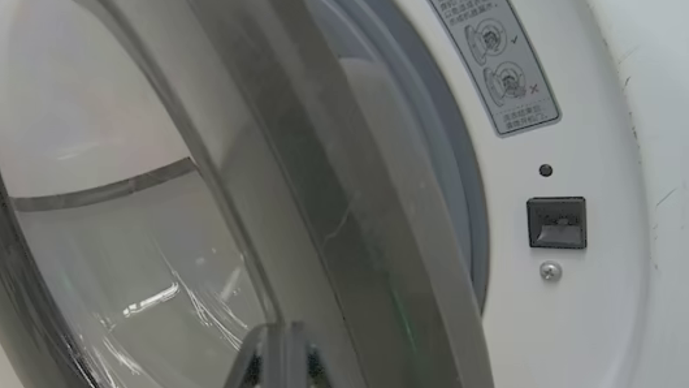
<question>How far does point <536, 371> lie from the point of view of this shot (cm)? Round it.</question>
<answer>Approx. 31 cm.</answer>
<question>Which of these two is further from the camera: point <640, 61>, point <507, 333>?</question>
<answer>Point <507, 333>.</answer>
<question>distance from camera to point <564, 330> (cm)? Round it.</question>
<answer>Approx. 30 cm.</answer>
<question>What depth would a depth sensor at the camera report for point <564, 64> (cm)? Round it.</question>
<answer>Approx. 26 cm.</answer>
